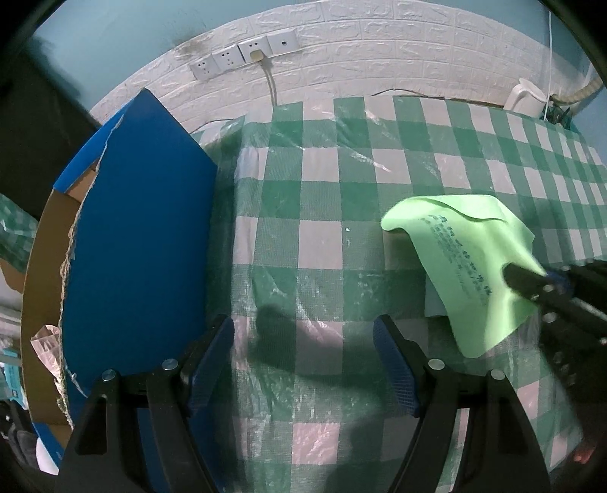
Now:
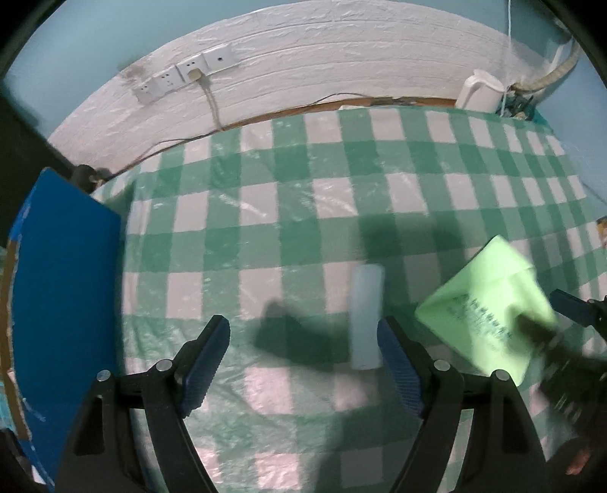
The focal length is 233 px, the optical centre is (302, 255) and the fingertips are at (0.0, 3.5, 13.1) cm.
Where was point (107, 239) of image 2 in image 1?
[204, 184]
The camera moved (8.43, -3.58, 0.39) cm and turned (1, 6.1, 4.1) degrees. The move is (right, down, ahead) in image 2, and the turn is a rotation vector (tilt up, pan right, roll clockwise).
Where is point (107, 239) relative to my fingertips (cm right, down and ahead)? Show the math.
Match in image 1: (204, 184)
Lens distortion: too large to triangulate
Depth by eye ≈ 17.0 cm
Right of the camera ≈ -19.2 cm
Down from the camera ≈ -1.6 cm
Offset = (right, down, depth) − fingertips = (-19.2, -1.6, 17.0) − (0.0, 3.5, 13.1) = (-19.2, -5.1, 3.9) cm
Would closing now pinch that exact spot? no
